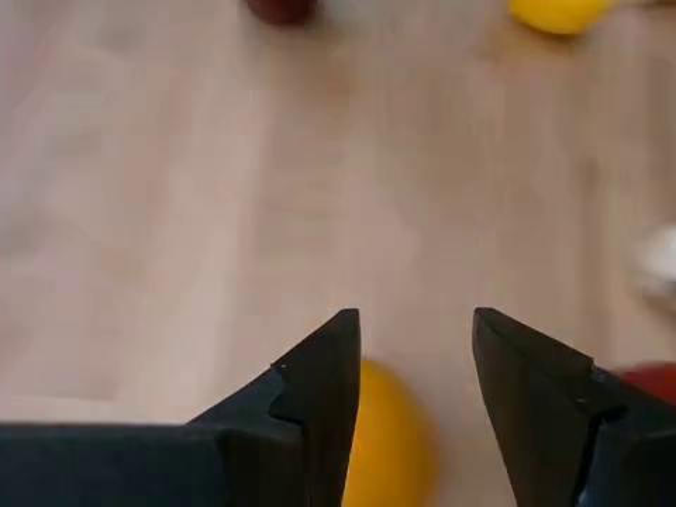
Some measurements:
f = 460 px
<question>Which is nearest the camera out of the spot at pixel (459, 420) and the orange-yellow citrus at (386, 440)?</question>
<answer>The orange-yellow citrus at (386, 440).</answer>
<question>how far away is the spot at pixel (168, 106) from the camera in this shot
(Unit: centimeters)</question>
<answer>I'd say 27.9 cm.</answer>
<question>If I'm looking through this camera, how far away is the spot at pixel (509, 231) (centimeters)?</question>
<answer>The camera is 24.6 cm from the spot at pixel (509, 231).</answer>
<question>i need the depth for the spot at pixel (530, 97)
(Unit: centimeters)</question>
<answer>I'd estimate 27.6 cm.</answer>
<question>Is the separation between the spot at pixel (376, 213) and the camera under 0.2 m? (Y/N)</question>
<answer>N</answer>
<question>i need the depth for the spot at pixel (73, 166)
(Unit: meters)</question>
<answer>Its depth is about 0.267 m.</answer>
